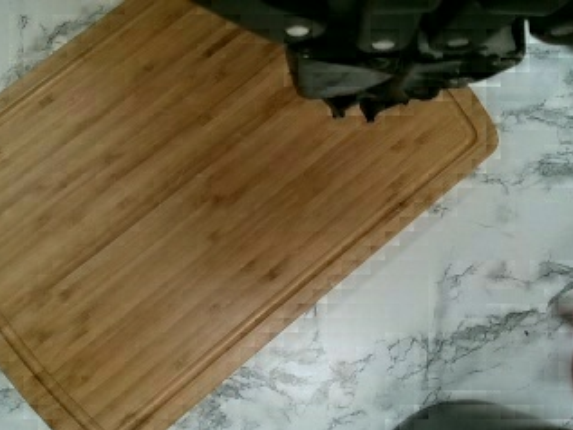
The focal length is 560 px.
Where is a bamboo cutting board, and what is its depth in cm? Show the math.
Pixel: (181, 217)
Edges: (75, 38), (303, 311)
Span in pixels = √((303 − 75)² + (311 − 38)²) = 356 px
True span ≈ 29.6 cm
Depth = focal length × true span ÷ span in pixels = 560 × 29.6 ÷ 356 = 46.6 cm
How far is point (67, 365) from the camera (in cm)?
42.1
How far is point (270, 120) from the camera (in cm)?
45.0
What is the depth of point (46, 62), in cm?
47.1
